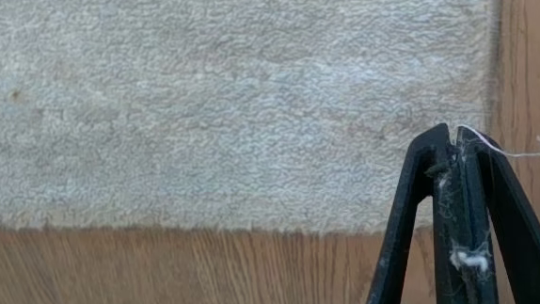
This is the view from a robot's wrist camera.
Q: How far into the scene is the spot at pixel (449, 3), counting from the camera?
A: Roughly 39.4 centimeters from the viewpoint.
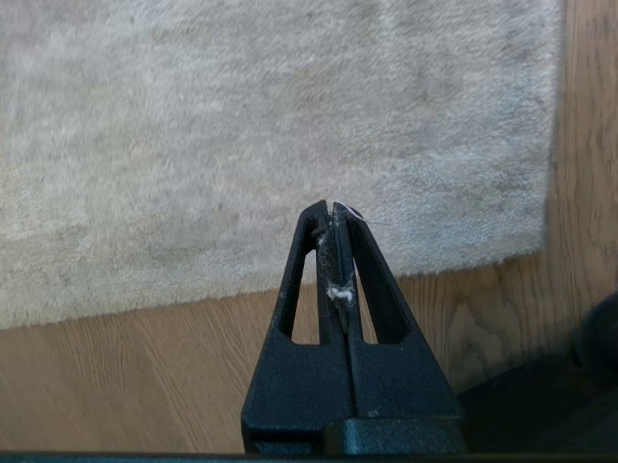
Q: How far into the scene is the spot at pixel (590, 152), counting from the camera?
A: Roughly 43.5 centimeters from the viewpoint.
